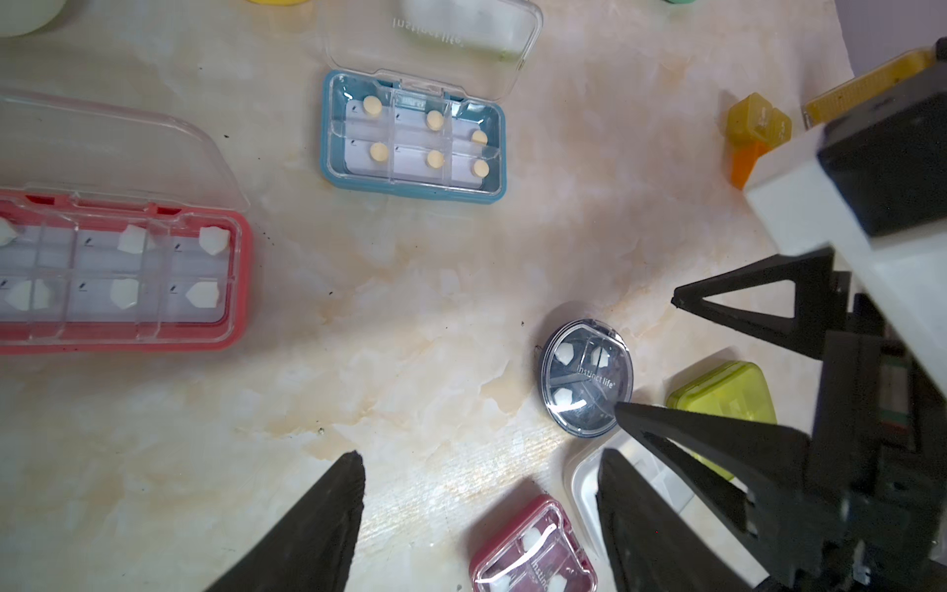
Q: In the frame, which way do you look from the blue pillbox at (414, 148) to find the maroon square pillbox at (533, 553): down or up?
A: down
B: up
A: A: down
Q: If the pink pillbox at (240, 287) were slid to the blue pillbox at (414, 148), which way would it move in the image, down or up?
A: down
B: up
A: B: up
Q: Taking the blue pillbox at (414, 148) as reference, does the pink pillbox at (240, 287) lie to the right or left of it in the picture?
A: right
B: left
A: B: left
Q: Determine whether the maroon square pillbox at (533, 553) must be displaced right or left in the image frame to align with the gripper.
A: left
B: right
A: A: left
